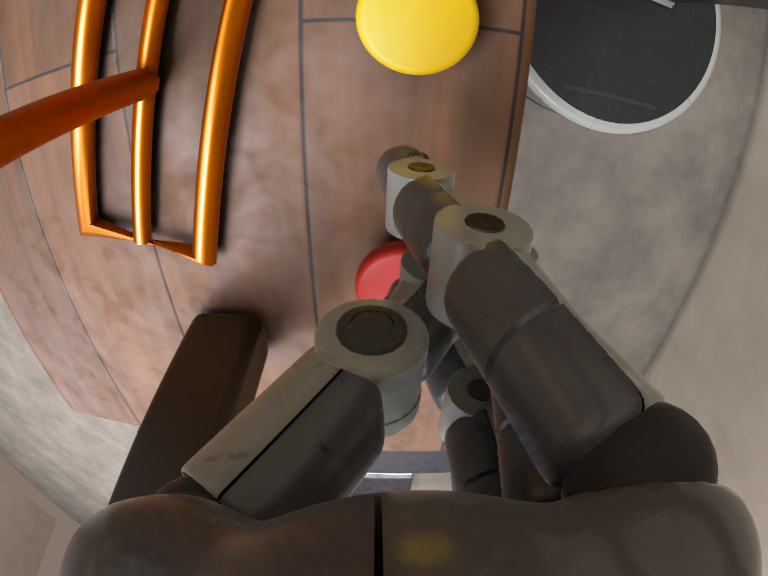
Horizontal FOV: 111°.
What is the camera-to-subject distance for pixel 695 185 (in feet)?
3.377

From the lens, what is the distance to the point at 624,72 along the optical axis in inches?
25.04

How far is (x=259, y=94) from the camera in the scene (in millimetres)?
198

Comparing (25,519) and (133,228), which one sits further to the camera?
(25,519)

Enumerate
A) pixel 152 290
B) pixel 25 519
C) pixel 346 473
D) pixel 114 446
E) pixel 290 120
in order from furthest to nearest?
pixel 25 519
pixel 114 446
pixel 152 290
pixel 290 120
pixel 346 473

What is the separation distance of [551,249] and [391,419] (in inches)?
48.55

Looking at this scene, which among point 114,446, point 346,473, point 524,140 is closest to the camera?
point 346,473

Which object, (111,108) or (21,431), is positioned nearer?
(111,108)

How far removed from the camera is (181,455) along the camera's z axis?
0.184 meters

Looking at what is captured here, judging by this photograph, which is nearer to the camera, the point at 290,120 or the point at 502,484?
the point at 502,484

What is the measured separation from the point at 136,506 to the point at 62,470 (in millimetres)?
4203

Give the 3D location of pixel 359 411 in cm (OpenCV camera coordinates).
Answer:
(-0.5, 2.6, 8.0)

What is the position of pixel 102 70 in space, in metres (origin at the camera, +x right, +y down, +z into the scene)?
(-0.178, -0.137, 0.178)

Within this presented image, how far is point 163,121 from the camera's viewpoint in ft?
0.666

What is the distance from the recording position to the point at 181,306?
28.8 cm

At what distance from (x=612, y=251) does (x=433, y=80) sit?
1253mm

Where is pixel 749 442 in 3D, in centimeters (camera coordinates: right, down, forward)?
(125.7, 53.1, 86.8)

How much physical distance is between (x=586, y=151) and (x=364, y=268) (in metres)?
1.053

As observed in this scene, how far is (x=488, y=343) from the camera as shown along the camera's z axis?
0.067m

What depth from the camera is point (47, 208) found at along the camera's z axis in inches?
9.13

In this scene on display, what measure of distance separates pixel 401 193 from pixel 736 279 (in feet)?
5.117

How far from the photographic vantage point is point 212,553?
0.033 m

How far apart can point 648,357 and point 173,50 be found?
1943mm
